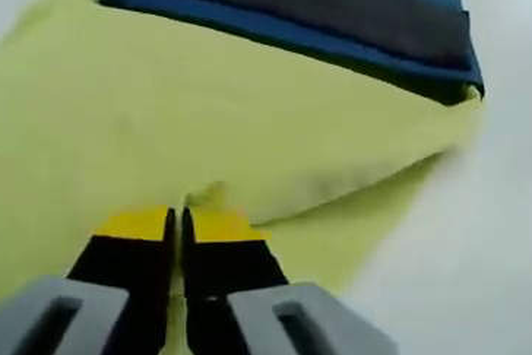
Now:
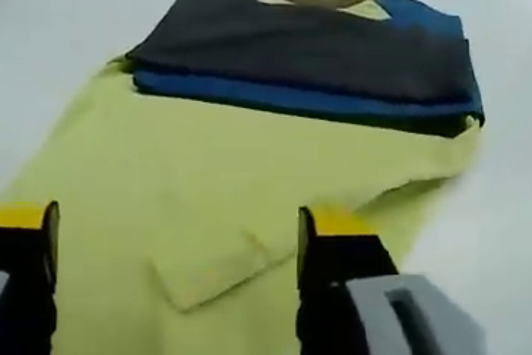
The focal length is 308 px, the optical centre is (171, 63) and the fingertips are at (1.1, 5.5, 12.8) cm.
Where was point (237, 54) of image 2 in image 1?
out of view
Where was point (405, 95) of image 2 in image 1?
[399, 49]
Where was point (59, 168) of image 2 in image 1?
[5, 77]
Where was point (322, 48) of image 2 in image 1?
out of view
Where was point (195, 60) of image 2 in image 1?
out of view
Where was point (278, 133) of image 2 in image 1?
[252, 63]
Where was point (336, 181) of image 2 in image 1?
[320, 130]
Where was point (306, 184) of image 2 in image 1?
[283, 128]
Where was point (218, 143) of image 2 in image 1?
[184, 67]
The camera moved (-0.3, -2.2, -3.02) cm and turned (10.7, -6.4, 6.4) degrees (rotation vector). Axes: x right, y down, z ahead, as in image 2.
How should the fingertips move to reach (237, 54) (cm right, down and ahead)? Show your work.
Same point in image 1: out of view, so can't triangulate
Estimated depth ≈ 26.6 cm
Right of the camera = (x - centre x) · depth / focal length = (237 - 171) · 26.6 / 308 = 5.7 cm
Down from the camera = (y - centre y) · depth / focal length = (54 - 63) · 26.6 / 308 = -0.8 cm
From the fingertips = (right, down, depth) - fingertips = (5.7, -0.8, 26.6) - (1.1, 5.5, 12.8) = (4.6, -6.3, 13.8) cm
Would the fingertips close on that exact spot? no
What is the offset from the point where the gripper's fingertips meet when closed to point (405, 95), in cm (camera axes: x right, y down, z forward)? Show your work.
Same point in image 1: (399, 49)
Lens distortion: too large to triangulate
Estimated depth ≈ 17.5 cm
Right of the camera ≈ 16.9 cm
Down from the camera ≈ 2.3 cm
From the fingertips = (right, down, depth) - fingertips = (16.9, 2.3, 17.5) - (1.1, 5.5, 12.8) = (15.8, -3.2, 4.7) cm
Would the fingertips close on that exact spot? no
